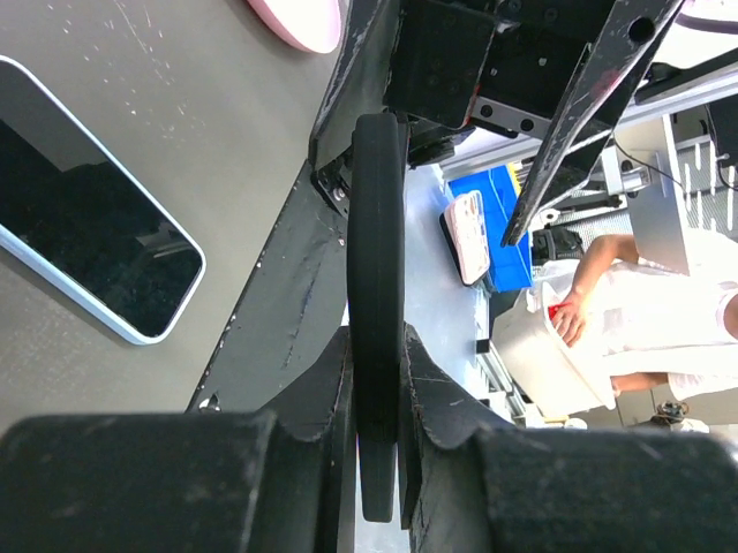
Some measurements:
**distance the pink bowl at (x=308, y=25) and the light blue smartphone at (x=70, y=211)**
0.376 meters

